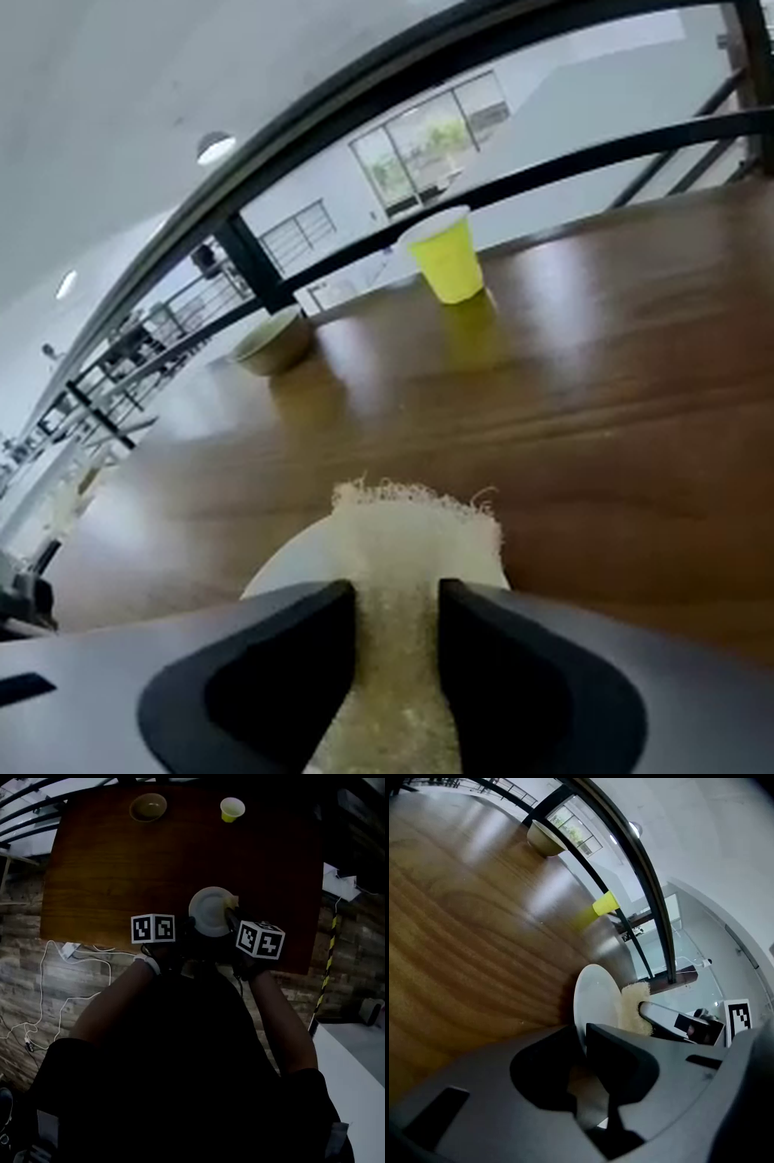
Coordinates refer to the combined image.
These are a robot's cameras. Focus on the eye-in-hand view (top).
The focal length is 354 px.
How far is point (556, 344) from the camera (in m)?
0.232
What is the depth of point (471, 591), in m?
0.090
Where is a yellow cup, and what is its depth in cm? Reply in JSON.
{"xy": [453, 254], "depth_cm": 31.2}
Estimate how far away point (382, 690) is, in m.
0.098
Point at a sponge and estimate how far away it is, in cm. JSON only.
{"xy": [403, 589], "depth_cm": 10.4}
